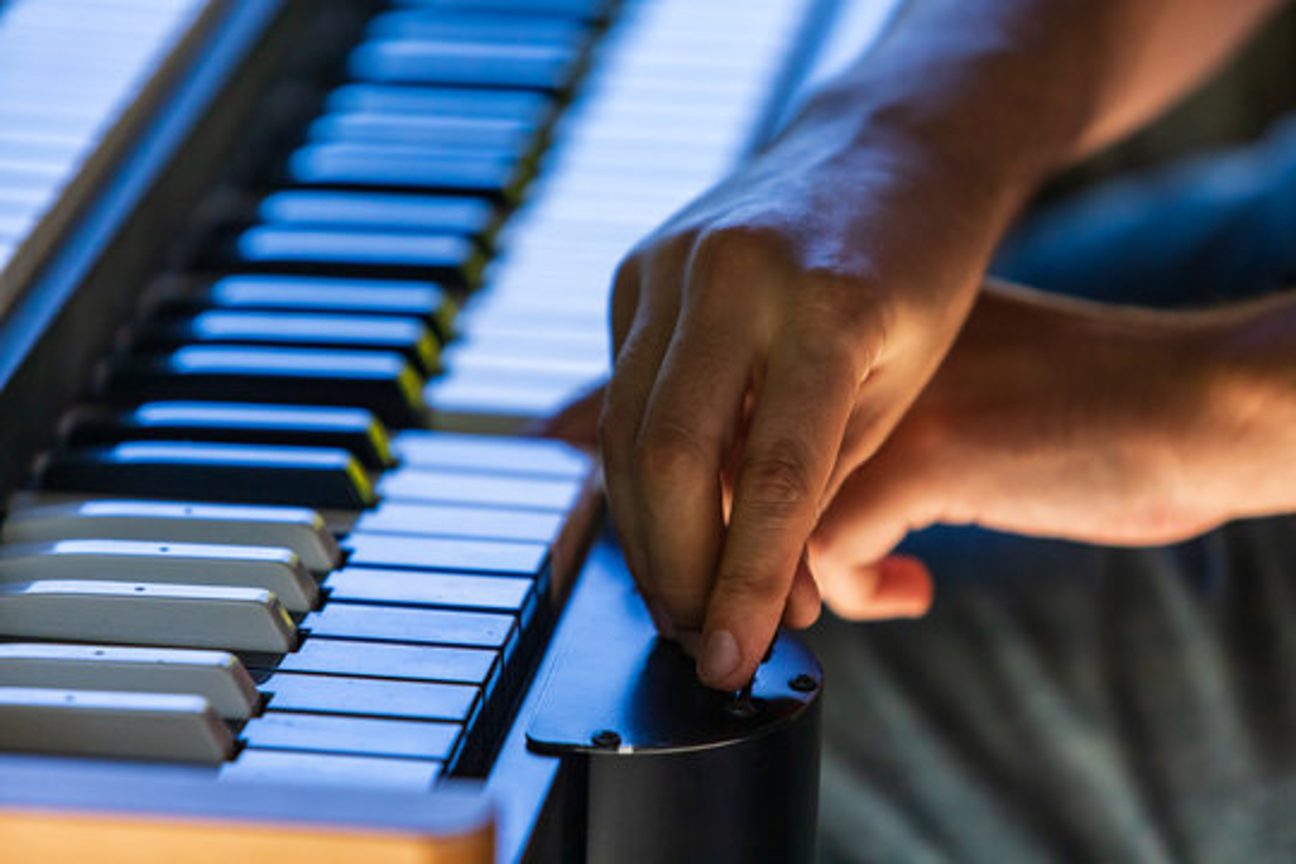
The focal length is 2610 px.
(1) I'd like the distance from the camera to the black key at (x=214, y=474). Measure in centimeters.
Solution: 64.4 centimeters.
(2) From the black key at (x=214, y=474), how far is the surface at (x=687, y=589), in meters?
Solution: 0.134 meters.
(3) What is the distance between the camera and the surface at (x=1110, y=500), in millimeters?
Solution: 738 millimeters.
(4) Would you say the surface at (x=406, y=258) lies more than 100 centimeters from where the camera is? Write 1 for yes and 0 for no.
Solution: 0
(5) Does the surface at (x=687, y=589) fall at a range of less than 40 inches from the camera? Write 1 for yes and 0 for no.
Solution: 1
